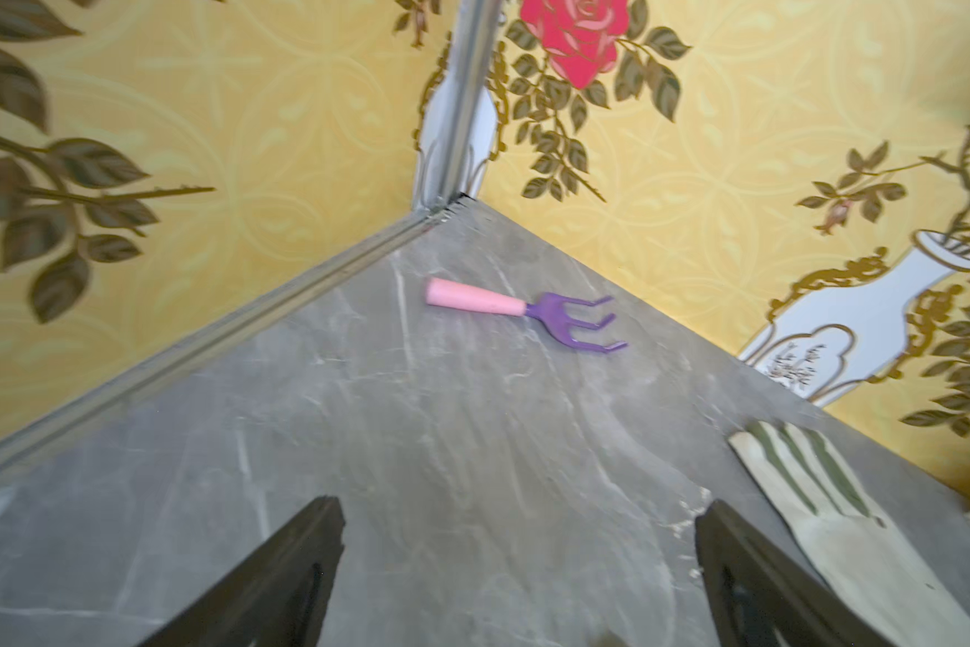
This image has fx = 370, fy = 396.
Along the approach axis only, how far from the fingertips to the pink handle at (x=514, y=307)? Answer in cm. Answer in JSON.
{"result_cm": 28.1}
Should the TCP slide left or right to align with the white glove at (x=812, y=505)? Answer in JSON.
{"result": "right"}
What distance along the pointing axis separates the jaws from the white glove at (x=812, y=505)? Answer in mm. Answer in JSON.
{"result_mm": 161}
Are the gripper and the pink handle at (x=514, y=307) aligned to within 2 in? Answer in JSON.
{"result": false}
